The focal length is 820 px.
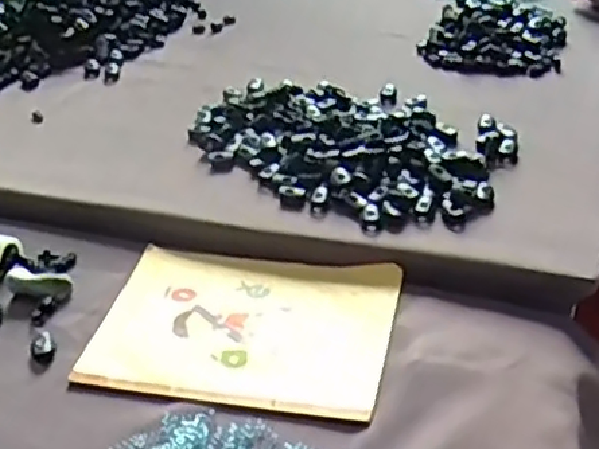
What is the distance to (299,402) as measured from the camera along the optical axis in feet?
1.75

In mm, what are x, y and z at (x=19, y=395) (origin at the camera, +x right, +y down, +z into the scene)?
(-190, 117, 563)

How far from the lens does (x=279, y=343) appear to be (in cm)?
58.1

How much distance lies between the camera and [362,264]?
24.70 inches

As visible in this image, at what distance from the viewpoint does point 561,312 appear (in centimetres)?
58.7

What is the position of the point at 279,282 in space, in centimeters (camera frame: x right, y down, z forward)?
(-1.5, 4.5, 63.1)

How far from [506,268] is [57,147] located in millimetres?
447

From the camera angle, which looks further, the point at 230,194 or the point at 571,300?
the point at 230,194

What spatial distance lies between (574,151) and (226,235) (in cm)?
30.9

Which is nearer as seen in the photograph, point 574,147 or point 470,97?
point 574,147

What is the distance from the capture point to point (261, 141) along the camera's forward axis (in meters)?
0.74

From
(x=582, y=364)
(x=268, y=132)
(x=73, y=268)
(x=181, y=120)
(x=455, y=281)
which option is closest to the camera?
(x=582, y=364)

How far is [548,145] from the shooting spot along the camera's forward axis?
0.72 meters

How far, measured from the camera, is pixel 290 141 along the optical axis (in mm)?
730

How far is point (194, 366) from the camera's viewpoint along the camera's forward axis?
1.859 feet

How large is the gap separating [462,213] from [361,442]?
22.2 cm

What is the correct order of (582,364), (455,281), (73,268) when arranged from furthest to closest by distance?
(73,268) > (455,281) > (582,364)

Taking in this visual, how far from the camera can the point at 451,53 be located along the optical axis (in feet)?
2.89

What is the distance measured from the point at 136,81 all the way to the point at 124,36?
0.10m

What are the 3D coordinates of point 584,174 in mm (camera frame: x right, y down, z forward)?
(238, -42, 670)

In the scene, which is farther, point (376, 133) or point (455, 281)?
point (376, 133)

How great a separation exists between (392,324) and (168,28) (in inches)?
22.46

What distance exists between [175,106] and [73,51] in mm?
177
